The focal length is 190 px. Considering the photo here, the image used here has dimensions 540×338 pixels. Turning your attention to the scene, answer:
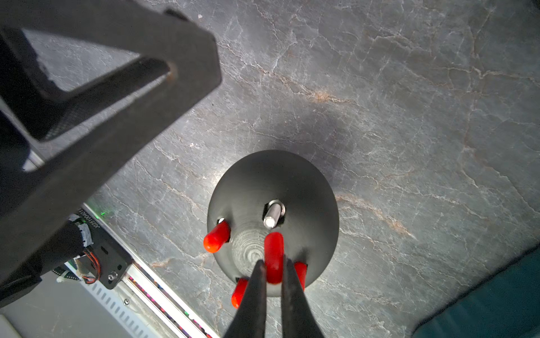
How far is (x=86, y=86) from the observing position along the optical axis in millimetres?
81

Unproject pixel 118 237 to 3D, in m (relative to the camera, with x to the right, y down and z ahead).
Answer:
(-0.246, 0.110, 0.304)

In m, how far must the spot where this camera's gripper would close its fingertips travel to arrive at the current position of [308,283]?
0.060

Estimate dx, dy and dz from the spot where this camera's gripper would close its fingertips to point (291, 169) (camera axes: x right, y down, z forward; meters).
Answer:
(0.015, -0.047, 0.048)

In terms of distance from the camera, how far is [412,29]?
0.614ft

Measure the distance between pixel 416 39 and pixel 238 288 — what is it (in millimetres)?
262

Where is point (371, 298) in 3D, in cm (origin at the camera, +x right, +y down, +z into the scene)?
(12.5, 15.6, 23.6)

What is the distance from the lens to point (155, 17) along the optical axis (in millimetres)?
46

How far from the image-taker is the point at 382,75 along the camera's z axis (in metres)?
0.198

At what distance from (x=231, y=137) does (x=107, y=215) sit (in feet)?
0.800

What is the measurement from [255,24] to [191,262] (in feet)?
1.009

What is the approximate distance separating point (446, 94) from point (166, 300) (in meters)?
0.452

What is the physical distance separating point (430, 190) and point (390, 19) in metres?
0.171

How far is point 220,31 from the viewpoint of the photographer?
22.3 cm

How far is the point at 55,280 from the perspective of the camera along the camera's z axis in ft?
1.079

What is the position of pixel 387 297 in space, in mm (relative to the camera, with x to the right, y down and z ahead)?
(142, 153, 232)

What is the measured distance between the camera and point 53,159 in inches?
1.65

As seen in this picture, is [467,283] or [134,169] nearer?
[467,283]

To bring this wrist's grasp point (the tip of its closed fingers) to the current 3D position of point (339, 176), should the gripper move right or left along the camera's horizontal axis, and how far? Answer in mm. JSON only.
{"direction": "right", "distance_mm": 79}

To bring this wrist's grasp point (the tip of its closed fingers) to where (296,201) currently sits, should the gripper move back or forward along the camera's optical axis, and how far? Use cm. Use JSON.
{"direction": "forward", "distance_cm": 3.5}

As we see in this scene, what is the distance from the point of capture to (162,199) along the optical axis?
0.274m

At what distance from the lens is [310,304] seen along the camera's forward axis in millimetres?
253

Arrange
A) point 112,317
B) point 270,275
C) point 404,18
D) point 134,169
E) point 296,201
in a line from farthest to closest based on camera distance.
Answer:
point 112,317
point 134,169
point 404,18
point 296,201
point 270,275

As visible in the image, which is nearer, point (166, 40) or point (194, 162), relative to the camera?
point (166, 40)

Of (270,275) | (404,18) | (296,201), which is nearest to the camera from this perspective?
(270,275)

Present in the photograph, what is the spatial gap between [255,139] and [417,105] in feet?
0.584

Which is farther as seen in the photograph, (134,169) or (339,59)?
(134,169)
